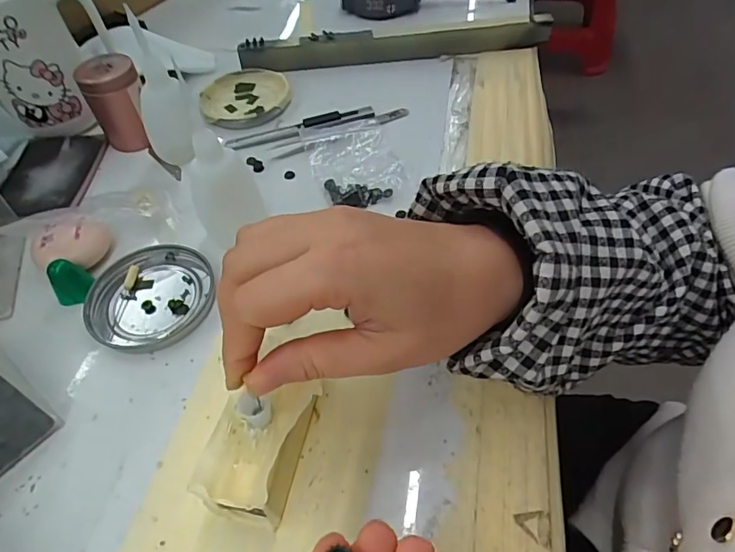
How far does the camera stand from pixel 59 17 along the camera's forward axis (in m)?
0.400

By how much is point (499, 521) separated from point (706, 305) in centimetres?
16.7

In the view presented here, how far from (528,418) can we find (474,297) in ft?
0.323

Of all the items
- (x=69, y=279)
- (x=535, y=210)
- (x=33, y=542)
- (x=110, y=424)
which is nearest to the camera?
(x=535, y=210)

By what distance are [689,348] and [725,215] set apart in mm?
83

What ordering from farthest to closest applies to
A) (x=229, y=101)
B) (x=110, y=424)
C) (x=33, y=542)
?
(x=229, y=101) → (x=110, y=424) → (x=33, y=542)

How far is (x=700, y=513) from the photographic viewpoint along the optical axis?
209 mm

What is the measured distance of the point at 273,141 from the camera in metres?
0.417

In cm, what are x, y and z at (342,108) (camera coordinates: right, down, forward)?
(-2.1, -14.5, 43.3)

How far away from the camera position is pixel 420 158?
38.9 cm

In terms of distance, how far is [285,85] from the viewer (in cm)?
45.9

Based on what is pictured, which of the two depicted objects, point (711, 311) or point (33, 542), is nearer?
point (33, 542)

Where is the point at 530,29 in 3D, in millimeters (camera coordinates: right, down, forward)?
(152, -231, 467)

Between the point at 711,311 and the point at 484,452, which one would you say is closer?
the point at 484,452

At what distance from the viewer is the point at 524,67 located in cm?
46.2

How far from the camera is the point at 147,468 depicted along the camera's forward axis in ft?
0.845

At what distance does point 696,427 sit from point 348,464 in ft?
0.552

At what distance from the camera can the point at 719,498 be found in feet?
0.665

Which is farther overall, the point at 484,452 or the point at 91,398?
the point at 91,398

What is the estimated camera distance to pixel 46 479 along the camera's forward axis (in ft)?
0.844

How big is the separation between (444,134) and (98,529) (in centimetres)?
35.5

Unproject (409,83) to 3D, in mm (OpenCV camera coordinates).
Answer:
(39, -180, 466)

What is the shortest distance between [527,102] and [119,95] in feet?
1.079
